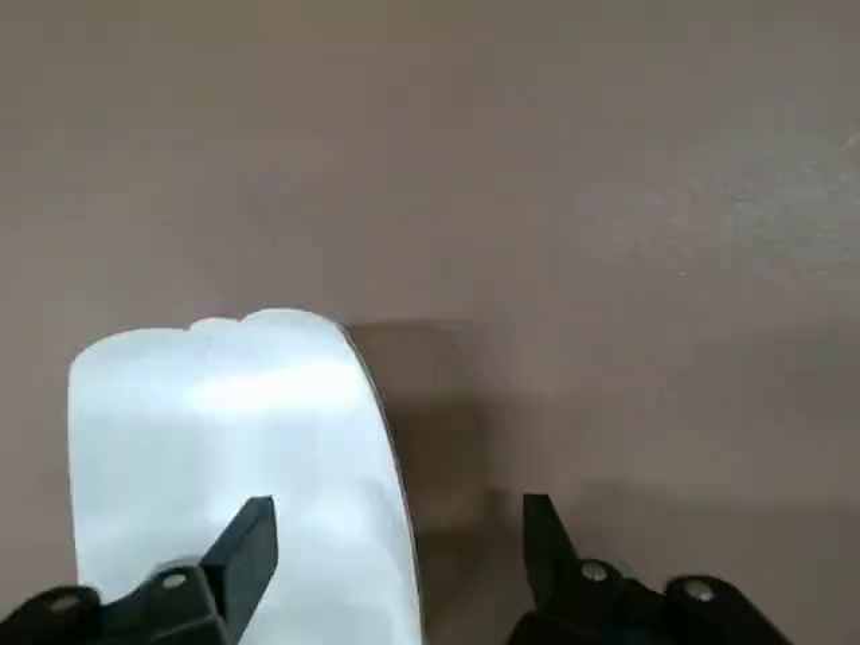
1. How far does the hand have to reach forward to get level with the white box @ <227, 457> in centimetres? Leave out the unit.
1.5
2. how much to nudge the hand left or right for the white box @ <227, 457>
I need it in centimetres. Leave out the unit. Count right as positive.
-5.8
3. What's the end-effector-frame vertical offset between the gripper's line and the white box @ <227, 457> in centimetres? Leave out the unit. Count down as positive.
-0.9
